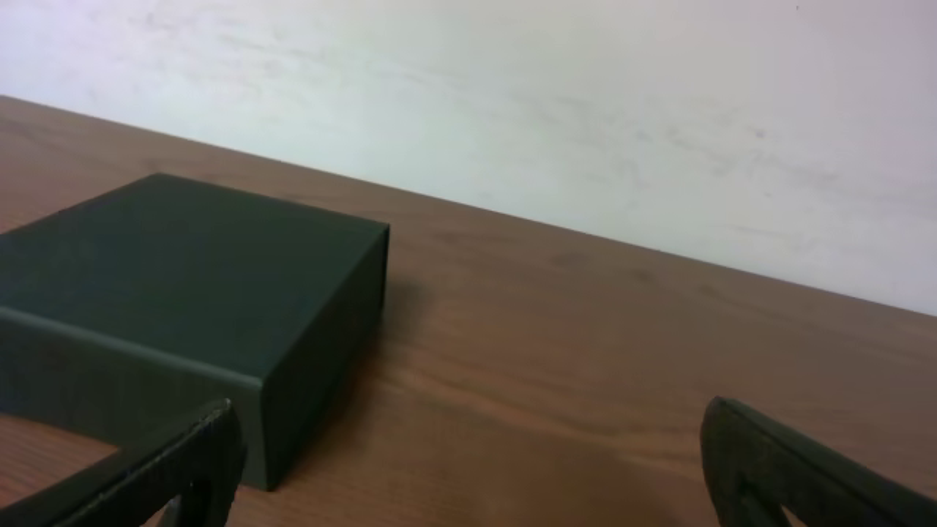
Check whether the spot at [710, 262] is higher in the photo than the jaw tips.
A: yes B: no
A: yes

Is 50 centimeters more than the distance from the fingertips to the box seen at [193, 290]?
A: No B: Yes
B: Yes

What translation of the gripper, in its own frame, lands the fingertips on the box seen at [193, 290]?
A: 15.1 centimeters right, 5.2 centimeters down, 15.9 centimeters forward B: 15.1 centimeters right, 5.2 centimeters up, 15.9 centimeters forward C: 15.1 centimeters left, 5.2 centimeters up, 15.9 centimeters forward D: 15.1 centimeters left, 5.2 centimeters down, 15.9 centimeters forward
D: 15.1 centimeters left, 5.2 centimeters down, 15.9 centimeters forward

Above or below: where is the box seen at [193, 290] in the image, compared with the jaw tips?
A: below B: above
B: above

